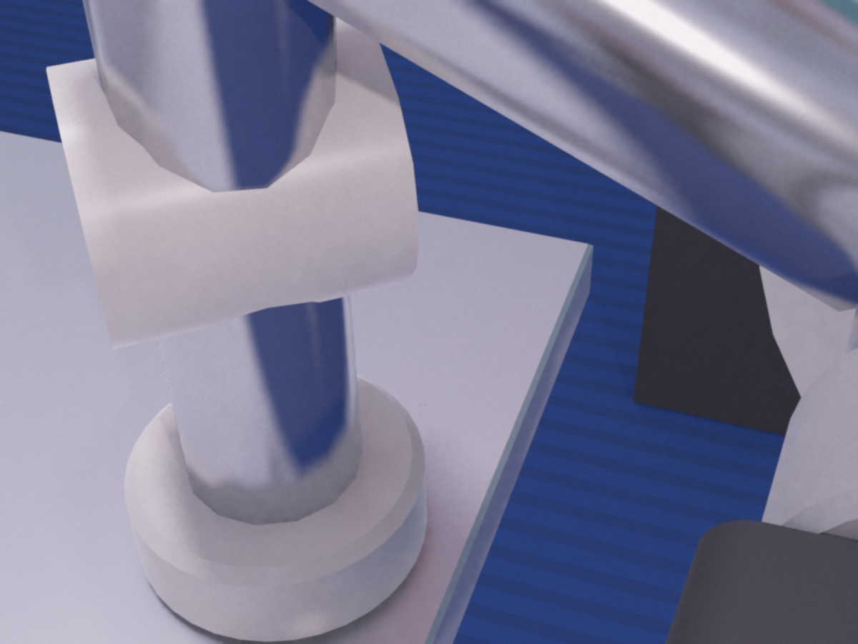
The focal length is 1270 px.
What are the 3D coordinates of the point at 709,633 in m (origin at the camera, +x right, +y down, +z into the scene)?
(0.038, 0.043, 0.174)

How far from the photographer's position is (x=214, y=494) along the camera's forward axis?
1.240 feet

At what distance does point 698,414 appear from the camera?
146.0 centimetres

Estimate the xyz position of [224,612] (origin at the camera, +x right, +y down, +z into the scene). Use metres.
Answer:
(-0.061, 0.087, 0.380)

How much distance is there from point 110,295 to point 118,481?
16.1cm

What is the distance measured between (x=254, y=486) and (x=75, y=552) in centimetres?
8.7

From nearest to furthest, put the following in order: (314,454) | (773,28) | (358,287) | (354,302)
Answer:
(773,28), (358,287), (314,454), (354,302)

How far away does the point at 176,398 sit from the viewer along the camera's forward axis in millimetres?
361

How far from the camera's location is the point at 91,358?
490 mm

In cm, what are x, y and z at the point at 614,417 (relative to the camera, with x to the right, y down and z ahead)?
(21.5, 11.1, 146.8)

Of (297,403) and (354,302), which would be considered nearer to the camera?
(297,403)

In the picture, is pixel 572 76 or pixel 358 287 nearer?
pixel 572 76

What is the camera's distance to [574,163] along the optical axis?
6.091 ft

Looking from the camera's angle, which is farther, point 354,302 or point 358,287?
point 354,302

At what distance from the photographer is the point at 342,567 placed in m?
0.373

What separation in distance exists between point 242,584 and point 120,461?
3.95 inches

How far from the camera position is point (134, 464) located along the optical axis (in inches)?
15.82

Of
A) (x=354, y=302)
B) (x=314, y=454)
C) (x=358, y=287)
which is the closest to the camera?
(x=358, y=287)

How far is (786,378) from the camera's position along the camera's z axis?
4.536 ft

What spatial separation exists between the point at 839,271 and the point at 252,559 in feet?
0.639

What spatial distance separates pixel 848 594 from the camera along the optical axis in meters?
0.176

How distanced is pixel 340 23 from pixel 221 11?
0.068 metres

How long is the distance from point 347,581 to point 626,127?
0.188 m
